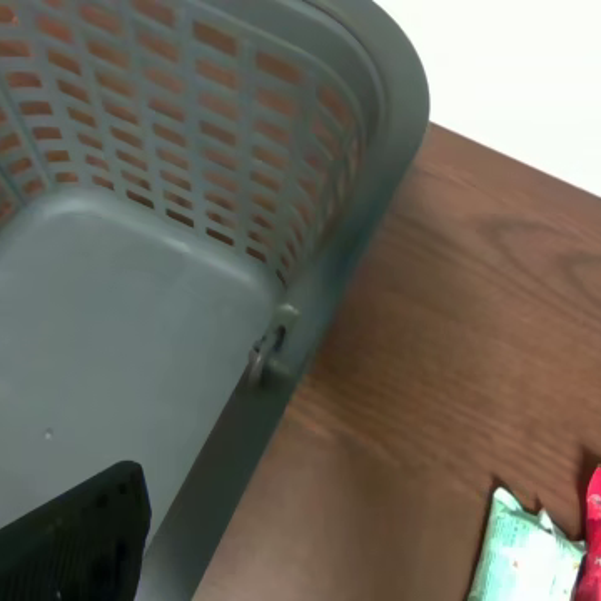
1. Which side would I find the grey basket seen at [122, 161] on relative to my fingers, left or right?
[a] right
[b] left
b
2. Question for the scene: gripper goes 10 inches ahead in its facing direction — is the grey basket seen at [122, 161] still beyond it?
[a] No
[b] Yes
b
